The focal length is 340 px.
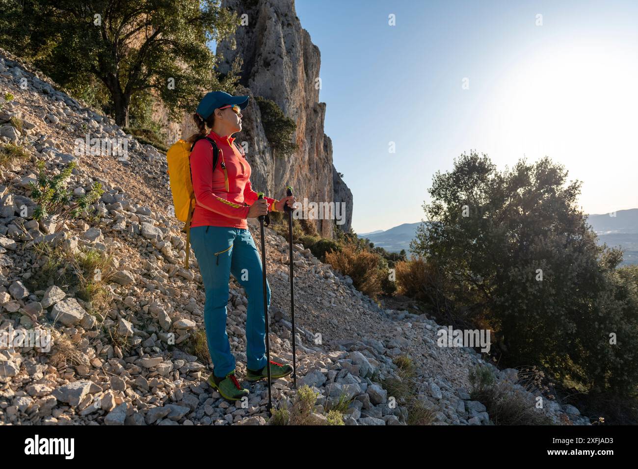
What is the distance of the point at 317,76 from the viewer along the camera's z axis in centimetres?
3475

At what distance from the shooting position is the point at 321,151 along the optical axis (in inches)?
1427

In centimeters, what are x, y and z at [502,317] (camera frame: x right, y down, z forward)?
(543, 245, 997)

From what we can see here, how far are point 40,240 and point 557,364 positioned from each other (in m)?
12.1

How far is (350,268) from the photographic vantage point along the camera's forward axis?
1062cm

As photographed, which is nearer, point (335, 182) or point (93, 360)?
point (93, 360)

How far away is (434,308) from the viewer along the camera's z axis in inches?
427

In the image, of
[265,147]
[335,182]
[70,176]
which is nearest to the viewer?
[70,176]

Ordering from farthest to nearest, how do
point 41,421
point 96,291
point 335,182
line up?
point 335,182
point 96,291
point 41,421

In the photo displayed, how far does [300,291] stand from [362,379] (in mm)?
4094

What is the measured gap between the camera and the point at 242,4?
26156mm

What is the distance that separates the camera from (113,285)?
3859 mm

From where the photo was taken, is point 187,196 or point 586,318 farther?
point 586,318

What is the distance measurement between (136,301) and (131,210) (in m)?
2.12

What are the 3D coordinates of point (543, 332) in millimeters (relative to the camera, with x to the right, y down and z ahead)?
(6262, 2744, 9383)

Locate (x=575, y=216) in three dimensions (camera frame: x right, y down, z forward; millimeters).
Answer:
(7983, -557, 10453)

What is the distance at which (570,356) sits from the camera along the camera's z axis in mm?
9359

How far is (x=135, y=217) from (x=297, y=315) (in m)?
3.30

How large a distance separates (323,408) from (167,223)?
441 centimetres

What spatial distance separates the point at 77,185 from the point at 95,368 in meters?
3.10

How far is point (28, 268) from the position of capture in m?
3.41

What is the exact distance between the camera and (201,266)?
112 inches
